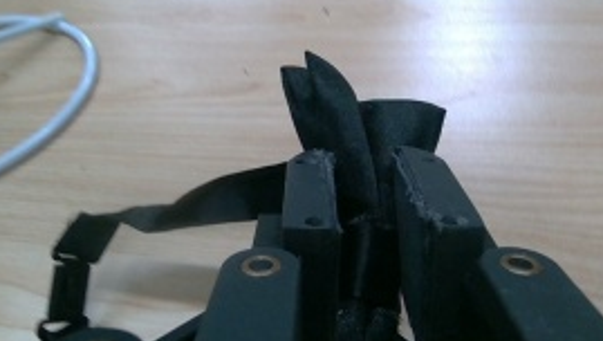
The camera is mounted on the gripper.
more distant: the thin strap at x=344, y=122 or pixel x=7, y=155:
pixel x=7, y=155
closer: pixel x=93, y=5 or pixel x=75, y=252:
pixel x=75, y=252
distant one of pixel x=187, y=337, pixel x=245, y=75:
pixel x=245, y=75
